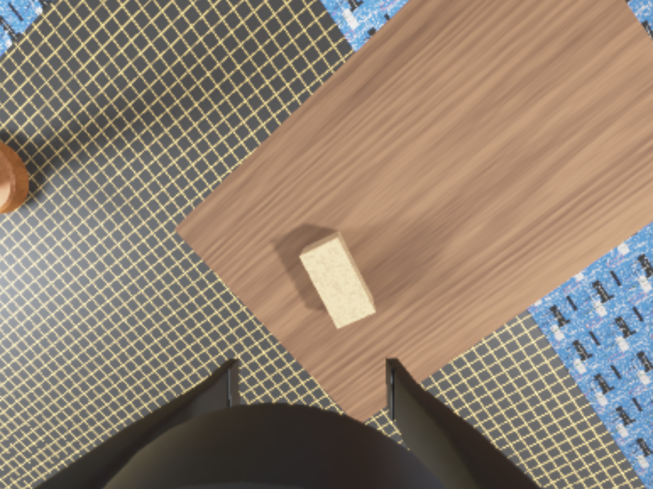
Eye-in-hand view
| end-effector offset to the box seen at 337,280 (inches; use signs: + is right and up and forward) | (0.5, 1.0, 8.3) |
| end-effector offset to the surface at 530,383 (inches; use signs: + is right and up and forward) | (10.0, -4.2, 11.0) |
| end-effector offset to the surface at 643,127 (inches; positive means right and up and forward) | (13.0, 7.3, 8.4) |
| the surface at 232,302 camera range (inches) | 16.9 |
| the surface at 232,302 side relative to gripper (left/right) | left |
